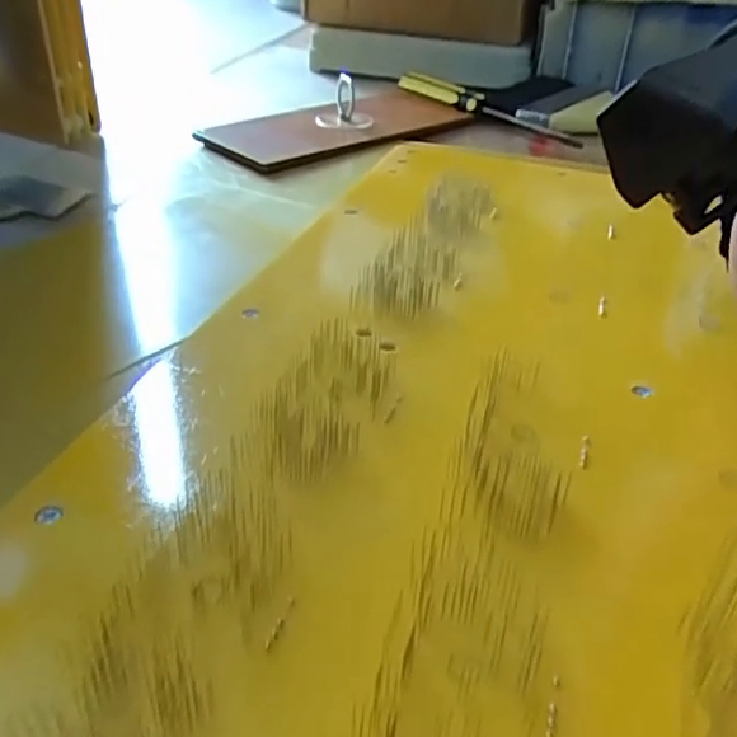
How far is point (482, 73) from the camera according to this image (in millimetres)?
612

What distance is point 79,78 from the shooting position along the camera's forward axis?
1.572 feet

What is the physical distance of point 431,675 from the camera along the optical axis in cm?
12.3

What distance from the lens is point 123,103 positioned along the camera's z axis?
111.3 cm

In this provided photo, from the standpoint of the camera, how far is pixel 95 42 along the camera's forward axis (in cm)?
103.2

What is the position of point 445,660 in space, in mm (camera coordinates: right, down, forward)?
(13, 50, 126)

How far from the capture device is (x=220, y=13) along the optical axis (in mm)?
915

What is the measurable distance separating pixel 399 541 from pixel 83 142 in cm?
43.3

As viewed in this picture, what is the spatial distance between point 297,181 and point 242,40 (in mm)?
600

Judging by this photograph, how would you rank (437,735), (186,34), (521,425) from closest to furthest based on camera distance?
1. (437,735)
2. (521,425)
3. (186,34)

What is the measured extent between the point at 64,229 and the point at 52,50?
155 millimetres

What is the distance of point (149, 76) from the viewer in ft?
3.482

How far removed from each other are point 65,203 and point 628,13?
0.444m

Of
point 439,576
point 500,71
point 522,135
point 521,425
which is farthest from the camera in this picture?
point 500,71

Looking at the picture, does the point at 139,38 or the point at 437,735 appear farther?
the point at 139,38

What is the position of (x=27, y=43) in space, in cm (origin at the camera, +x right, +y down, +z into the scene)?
(-22.5, -21.5, 48.6)

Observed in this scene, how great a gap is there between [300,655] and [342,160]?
387 millimetres

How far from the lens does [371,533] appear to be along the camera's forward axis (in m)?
0.151

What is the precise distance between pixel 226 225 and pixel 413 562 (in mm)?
277

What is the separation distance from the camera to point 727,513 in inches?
6.33

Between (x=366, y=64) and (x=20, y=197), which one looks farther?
(x=366, y=64)

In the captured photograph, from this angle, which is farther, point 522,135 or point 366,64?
point 366,64

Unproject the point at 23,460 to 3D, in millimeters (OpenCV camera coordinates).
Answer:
(-108, 29, 230)
